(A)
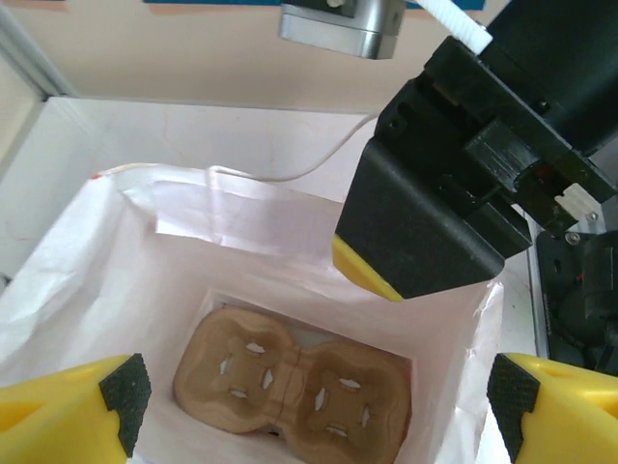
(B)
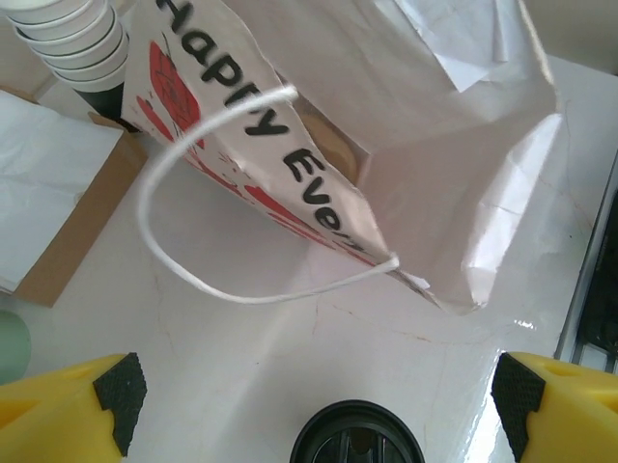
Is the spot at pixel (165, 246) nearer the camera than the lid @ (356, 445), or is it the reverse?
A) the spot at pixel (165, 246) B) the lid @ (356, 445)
B
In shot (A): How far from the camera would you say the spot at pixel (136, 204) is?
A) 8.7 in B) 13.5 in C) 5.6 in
A
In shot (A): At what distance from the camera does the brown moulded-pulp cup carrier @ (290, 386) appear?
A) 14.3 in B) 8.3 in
A
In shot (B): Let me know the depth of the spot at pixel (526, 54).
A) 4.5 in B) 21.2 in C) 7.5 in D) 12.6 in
C
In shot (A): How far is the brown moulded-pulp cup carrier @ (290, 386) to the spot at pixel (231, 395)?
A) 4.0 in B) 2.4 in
B
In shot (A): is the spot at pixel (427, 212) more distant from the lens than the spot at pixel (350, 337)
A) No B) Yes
A
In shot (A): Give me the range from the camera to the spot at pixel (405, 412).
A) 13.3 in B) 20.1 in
A
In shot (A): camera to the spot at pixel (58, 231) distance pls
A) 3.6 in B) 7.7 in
B
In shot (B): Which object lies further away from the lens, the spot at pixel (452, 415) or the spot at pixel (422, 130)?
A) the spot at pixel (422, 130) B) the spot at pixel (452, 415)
B
